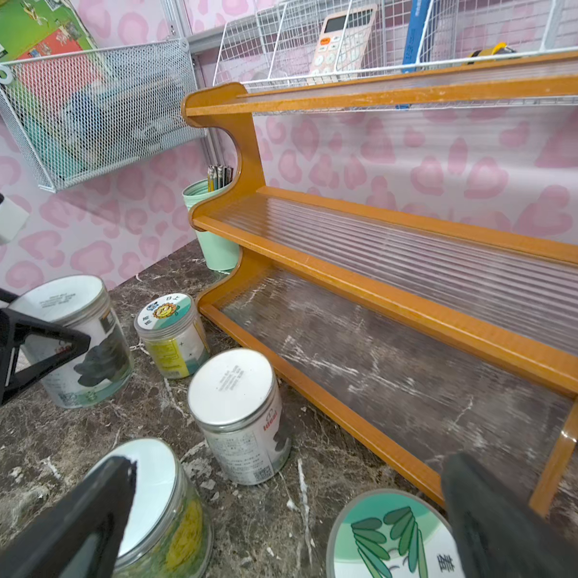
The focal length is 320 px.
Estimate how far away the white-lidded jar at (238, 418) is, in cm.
28.2
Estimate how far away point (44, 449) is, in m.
0.415
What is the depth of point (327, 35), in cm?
48.5
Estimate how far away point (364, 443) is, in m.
0.324
